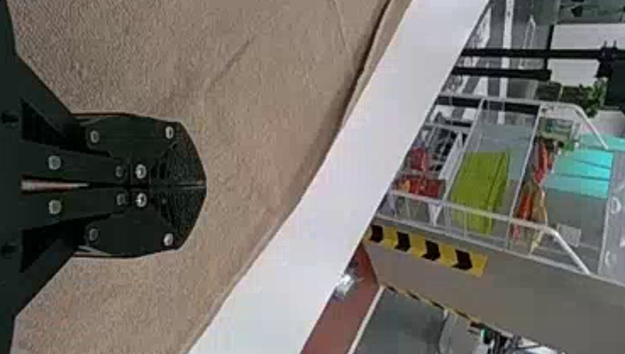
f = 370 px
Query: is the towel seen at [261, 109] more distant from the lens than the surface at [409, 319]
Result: No
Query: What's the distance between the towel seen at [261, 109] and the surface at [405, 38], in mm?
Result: 324 mm
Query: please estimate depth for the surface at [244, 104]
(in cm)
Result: 31.5 cm
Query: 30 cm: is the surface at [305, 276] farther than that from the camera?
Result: Yes
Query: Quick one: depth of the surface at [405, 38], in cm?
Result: 55.2 cm
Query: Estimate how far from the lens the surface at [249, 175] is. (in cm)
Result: 33.7 cm
